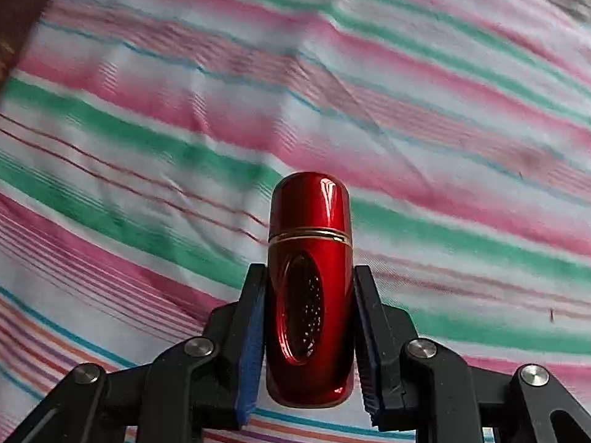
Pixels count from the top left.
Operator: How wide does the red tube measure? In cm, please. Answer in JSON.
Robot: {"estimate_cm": 2.3}
